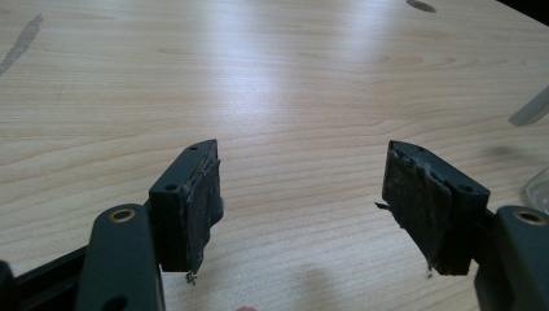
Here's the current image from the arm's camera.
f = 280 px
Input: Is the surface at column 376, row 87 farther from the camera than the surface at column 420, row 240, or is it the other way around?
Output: The surface at column 376, row 87
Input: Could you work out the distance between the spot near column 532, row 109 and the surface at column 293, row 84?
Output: 0.165 m
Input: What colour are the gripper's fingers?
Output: Black
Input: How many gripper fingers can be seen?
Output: Two
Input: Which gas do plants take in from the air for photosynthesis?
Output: Carbon dioxide
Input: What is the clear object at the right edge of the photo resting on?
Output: The clear object is on the wood-grain table.
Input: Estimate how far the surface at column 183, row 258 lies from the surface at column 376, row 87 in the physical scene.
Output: 0.216 m
